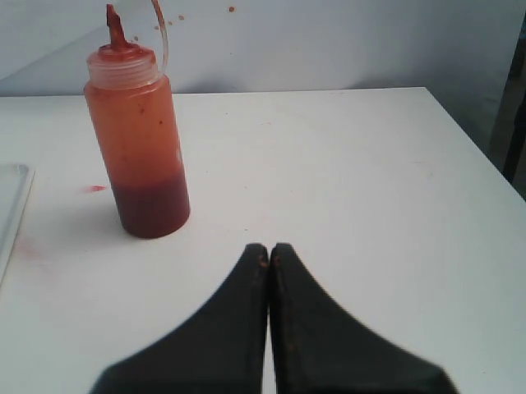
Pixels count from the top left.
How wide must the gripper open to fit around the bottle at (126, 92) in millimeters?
65

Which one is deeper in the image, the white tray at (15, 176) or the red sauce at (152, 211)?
white tray

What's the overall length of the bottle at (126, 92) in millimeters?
198

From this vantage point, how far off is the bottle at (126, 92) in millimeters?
319

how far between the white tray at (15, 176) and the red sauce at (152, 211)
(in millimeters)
228

